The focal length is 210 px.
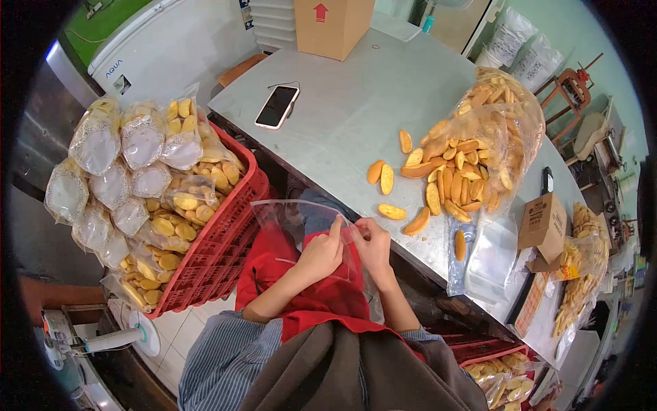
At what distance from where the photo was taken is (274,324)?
284mm

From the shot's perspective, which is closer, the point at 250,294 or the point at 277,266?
the point at 250,294

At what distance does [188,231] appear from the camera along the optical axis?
17.81 inches

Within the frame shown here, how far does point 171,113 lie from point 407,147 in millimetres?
643

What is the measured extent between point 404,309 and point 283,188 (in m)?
0.78

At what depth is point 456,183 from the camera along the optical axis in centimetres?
51.3

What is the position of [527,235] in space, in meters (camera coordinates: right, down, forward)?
(0.669, 0.091, 0.484)

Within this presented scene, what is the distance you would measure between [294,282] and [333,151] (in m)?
0.36

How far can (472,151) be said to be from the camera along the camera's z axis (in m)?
0.54

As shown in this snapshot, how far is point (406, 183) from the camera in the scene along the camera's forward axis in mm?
533

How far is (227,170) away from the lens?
1.502 ft

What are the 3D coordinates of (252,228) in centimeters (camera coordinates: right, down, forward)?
(-29.4, 7.1, 73.5)

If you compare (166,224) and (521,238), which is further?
(521,238)

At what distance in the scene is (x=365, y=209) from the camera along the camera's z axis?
50.9 centimetres

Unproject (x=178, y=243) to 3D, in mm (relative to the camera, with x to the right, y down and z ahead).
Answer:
(-381, 87, 412)

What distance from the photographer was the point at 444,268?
480 millimetres

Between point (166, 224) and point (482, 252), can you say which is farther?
point (482, 252)

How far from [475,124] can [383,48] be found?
1.678ft

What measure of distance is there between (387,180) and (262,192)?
0.36 m

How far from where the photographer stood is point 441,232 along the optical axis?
0.51 meters

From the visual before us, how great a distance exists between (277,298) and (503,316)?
0.69 meters
